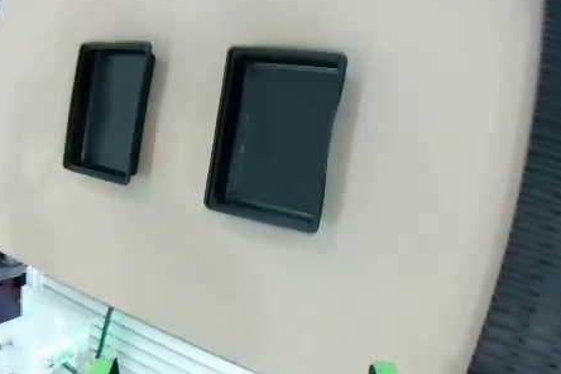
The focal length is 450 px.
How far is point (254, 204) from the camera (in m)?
0.516
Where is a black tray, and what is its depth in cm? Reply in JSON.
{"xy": [279, 100], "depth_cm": 48.5}
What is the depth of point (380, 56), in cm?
42.2
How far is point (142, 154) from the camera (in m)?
0.594
